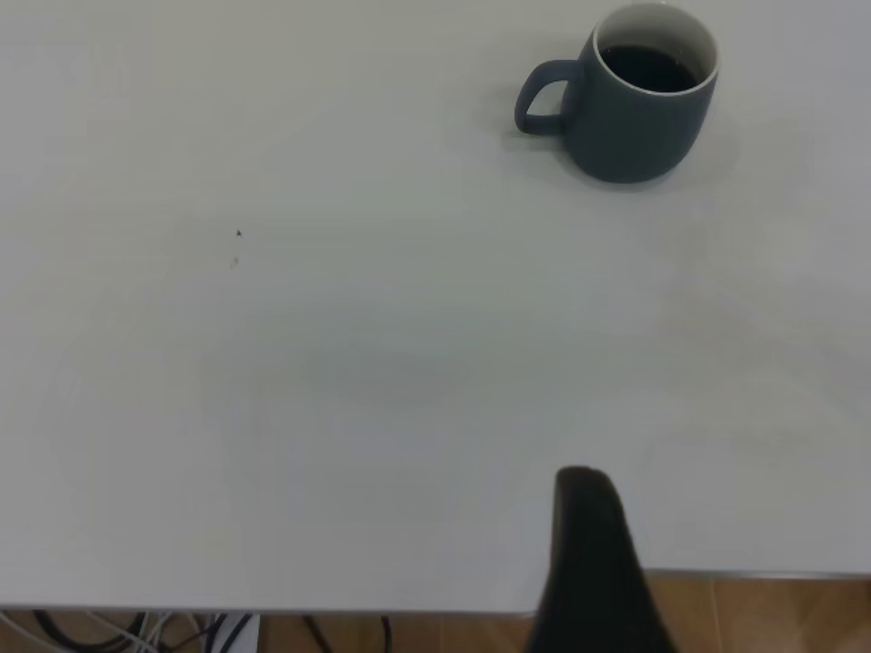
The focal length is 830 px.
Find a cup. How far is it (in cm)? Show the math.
Pixel: (630, 128)
Edge pixels: (579, 55), (697, 131)
Span in pixels = sqrt((697 - 579)**2 + (131 - 55)**2) = 140 px
Physical span ~ 9.1 cm
Distance from the camera = focal length * physical span / span in pixels = 830 * 9.1 / 140 = 54.0 cm
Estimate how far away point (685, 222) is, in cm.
57.1
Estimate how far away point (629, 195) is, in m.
0.578
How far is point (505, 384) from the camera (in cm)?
51.0
